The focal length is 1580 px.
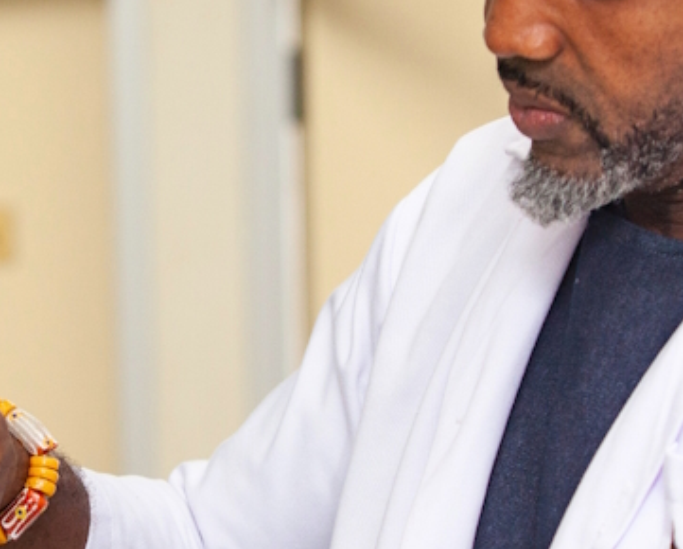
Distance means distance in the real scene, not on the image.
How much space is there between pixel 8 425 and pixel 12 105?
2.41 meters

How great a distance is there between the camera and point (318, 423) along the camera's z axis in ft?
4.62

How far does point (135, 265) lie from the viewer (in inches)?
133

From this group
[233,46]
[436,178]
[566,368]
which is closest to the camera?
[566,368]

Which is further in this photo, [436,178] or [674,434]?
[436,178]

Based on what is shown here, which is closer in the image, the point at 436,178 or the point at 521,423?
the point at 521,423

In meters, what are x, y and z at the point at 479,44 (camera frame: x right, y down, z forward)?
(0.30, -0.50, 3.42)

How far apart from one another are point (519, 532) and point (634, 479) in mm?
151

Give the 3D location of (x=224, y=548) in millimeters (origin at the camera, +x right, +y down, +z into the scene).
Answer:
(-101, 236, 1382)

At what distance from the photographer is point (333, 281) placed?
11.2 ft

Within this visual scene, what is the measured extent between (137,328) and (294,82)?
62 cm

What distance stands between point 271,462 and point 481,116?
82.4 inches

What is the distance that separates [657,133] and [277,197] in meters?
2.24

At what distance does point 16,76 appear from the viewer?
11.4ft

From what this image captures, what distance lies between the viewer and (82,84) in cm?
348

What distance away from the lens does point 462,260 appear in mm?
1404

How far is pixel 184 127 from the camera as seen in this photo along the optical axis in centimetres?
338

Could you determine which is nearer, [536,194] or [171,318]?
[536,194]

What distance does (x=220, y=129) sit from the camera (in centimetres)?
338

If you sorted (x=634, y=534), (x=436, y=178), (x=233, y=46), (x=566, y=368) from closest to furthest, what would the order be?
(x=634, y=534) < (x=566, y=368) < (x=436, y=178) < (x=233, y=46)

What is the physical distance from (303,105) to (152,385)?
2.23 feet

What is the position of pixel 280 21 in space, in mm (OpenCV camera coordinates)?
(-130, -542, 3379)

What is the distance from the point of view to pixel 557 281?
130 centimetres
